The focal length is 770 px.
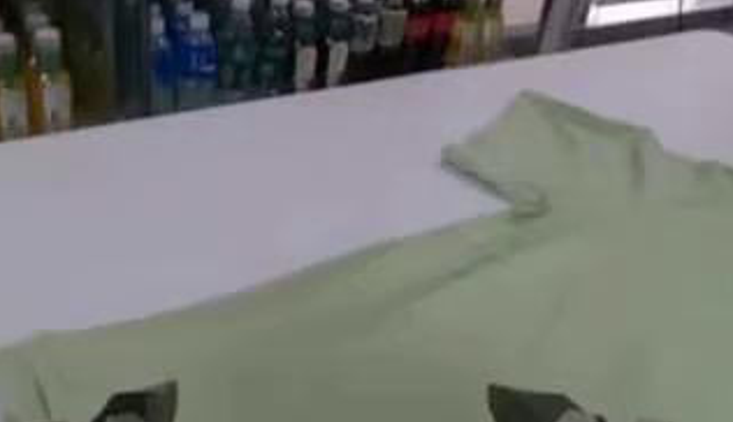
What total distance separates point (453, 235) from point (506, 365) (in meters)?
0.112

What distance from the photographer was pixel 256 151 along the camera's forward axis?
0.538 metres

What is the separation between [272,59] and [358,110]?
0.858 m

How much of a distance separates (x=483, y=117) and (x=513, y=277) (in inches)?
8.50

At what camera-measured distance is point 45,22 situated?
1188 mm

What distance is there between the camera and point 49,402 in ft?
1.070

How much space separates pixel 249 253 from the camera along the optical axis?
0.442 meters

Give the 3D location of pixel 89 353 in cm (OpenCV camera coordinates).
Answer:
(-13.3, 6.8, 35.4)

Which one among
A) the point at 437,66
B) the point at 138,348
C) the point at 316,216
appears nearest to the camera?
the point at 138,348

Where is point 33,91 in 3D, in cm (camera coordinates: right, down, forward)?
(-53.9, -19.3, 118.9)

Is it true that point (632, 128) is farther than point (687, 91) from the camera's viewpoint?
No

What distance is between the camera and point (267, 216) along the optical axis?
0.476 meters

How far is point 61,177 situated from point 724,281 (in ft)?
1.376

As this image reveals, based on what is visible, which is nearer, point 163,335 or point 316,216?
point 163,335

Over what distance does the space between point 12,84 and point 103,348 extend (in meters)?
0.944

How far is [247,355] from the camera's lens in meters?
0.368

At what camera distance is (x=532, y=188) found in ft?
1.808

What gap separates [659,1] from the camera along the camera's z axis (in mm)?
3245

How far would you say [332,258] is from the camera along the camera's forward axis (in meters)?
0.447

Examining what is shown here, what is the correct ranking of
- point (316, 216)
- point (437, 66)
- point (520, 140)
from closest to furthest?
1. point (316, 216)
2. point (520, 140)
3. point (437, 66)

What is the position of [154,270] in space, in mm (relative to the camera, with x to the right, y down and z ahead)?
(-118, 33, 415)

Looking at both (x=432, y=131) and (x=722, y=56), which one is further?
(x=722, y=56)

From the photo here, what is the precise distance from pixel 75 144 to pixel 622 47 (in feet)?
1.910
